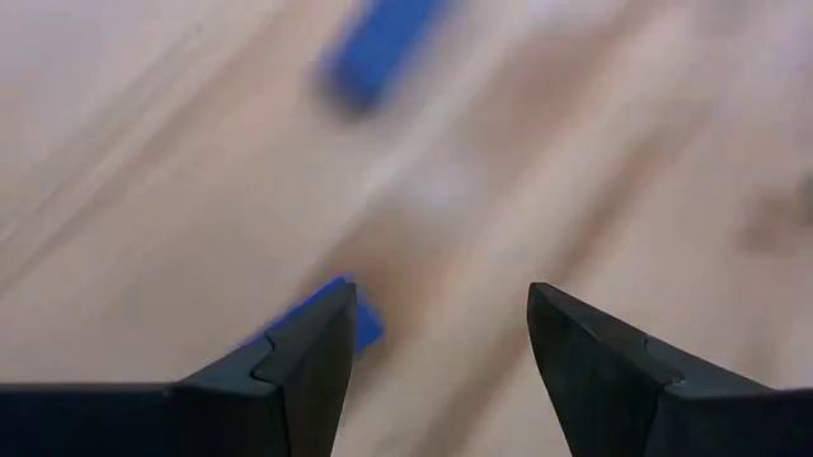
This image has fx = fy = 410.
Depth aside, aligning with the blue block at (385,37) needs a move of 19 mm left and 71 mm up.
The distance between the lens and the blue block at (385,37) is 146 mm.
